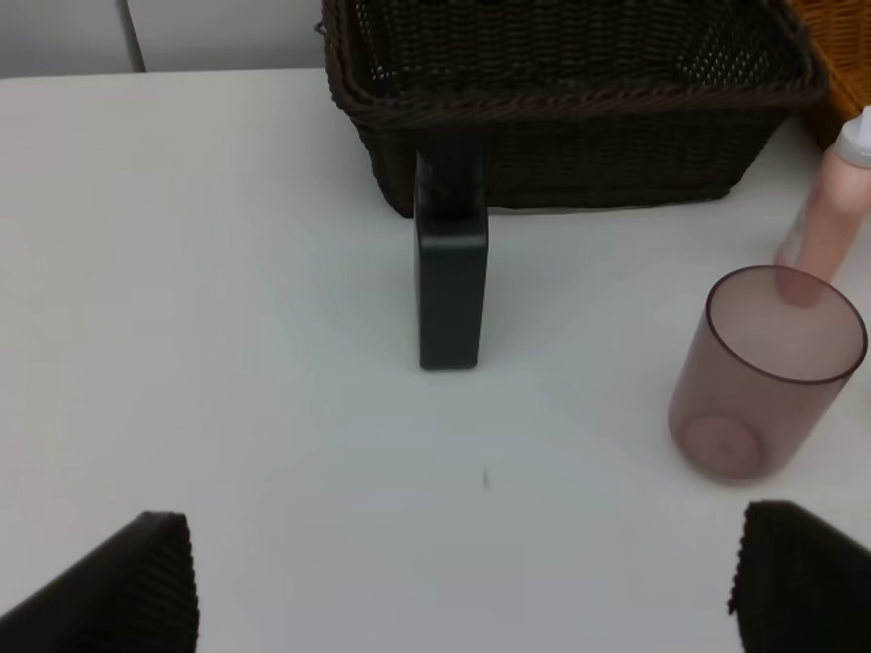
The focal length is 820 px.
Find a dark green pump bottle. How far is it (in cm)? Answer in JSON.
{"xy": [452, 279], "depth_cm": 40.2}
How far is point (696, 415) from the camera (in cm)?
40.5
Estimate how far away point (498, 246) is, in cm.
53.0
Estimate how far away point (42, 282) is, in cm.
49.6
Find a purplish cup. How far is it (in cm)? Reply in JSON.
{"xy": [769, 374], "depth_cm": 35.1}
